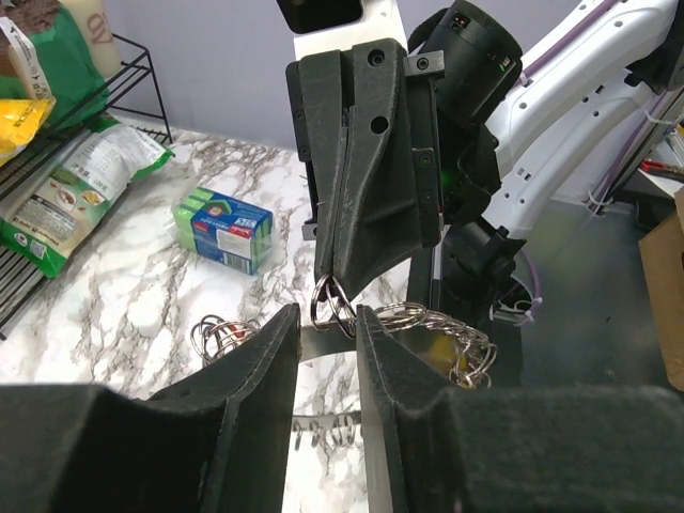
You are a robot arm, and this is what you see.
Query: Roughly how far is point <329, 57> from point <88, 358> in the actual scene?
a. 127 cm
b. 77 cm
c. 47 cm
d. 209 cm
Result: c. 47 cm
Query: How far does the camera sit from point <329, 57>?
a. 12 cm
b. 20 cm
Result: b. 20 cm
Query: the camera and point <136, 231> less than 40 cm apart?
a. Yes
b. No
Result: b. No
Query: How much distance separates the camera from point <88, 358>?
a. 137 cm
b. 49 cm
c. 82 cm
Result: b. 49 cm
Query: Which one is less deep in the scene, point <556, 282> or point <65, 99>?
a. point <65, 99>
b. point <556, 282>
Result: a. point <65, 99>
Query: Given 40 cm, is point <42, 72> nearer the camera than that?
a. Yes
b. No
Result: b. No
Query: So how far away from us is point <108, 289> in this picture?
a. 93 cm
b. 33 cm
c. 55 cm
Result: c. 55 cm
